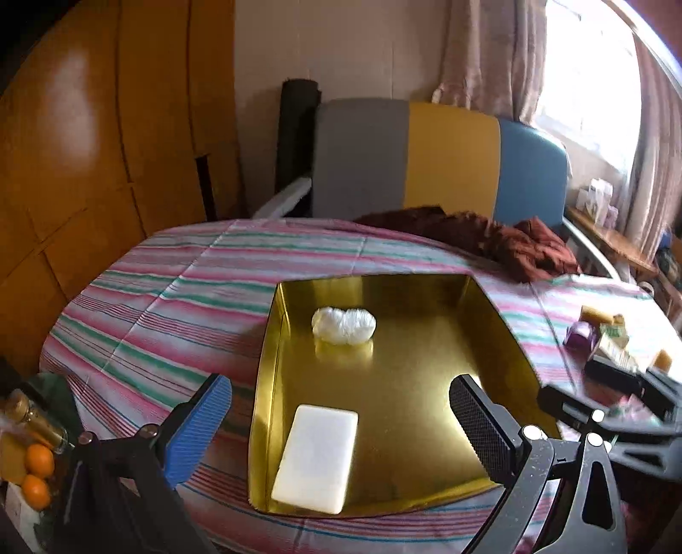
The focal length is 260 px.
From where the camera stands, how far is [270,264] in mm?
433

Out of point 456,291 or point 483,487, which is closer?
point 483,487

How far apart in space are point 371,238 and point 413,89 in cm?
93.0

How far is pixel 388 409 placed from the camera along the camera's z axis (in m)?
0.231

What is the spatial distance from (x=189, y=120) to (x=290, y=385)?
117.8cm

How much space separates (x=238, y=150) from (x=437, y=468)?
1499mm

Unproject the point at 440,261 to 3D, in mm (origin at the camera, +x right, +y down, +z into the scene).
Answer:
(178, -66, 439)

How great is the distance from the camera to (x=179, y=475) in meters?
0.057

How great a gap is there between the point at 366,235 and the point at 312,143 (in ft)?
2.261

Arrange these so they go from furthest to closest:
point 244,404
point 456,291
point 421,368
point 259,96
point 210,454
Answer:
point 259,96 > point 456,291 > point 421,368 > point 244,404 > point 210,454

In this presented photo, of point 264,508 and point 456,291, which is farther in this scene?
point 456,291

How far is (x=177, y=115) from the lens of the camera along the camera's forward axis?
0.719 m

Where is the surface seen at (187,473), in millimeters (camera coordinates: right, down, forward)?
(-50, 58, 62)

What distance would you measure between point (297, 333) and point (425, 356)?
151 mm

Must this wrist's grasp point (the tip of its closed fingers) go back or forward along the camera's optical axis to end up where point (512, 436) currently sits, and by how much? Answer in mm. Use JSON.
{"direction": "back", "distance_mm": 69}

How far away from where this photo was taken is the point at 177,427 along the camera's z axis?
6.5 cm

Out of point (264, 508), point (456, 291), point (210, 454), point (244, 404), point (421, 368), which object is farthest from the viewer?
point (456, 291)

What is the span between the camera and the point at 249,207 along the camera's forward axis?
136.0 centimetres

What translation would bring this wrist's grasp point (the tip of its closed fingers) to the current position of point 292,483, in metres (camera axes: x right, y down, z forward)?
(-0.034, 0.100, 0.025)

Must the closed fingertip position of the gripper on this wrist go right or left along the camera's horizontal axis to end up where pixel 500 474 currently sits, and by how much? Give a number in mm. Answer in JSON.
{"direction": "right", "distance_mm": 52}

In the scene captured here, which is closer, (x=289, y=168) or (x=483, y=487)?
(x=483, y=487)

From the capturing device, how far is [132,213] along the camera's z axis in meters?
0.664

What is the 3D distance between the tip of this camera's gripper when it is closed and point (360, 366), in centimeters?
14.7

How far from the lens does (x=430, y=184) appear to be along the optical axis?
2.800 feet

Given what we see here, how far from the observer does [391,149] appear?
2.730 ft

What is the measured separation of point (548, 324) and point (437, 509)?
0.327 meters

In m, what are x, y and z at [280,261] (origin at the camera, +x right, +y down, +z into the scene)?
(-0.101, -0.064, 0.441)
